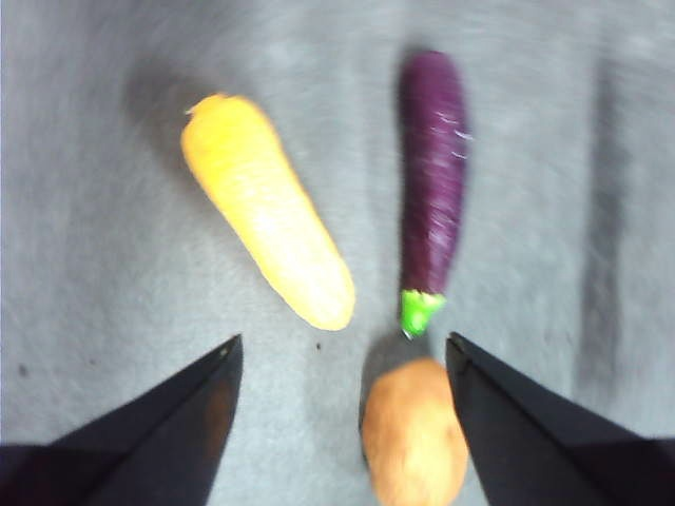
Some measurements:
Input: If the eggplant is tapped gently on its right side as the camera sees it, so it shifts a bit, are the yellow corn cob and the eggplant further apart or closer together afterwards?
Output: closer together
Input: Leave the rightmost of the two items and take the other. Which one gets taken, the yellow corn cob or the eggplant?
Output: the yellow corn cob
